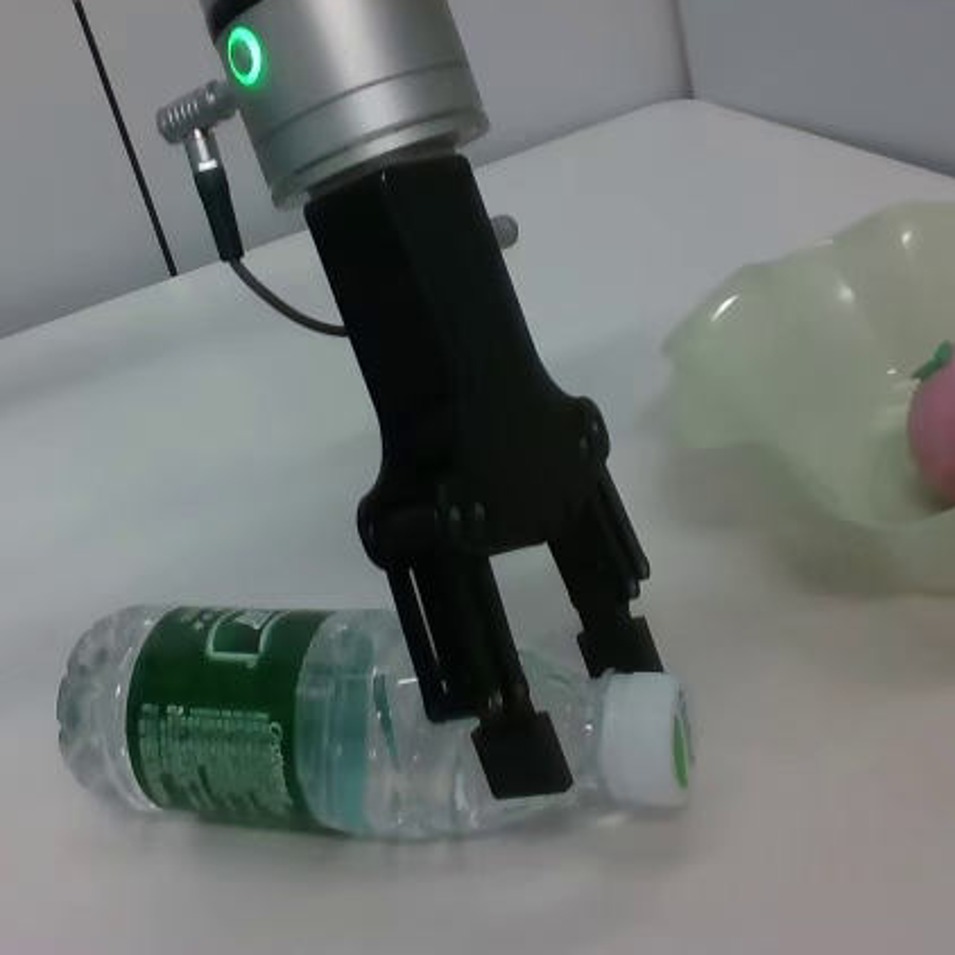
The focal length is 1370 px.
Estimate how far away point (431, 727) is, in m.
0.35
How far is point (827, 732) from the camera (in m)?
0.38
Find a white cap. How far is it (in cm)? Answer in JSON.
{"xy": [655, 734], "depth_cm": 33.8}
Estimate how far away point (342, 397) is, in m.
0.65
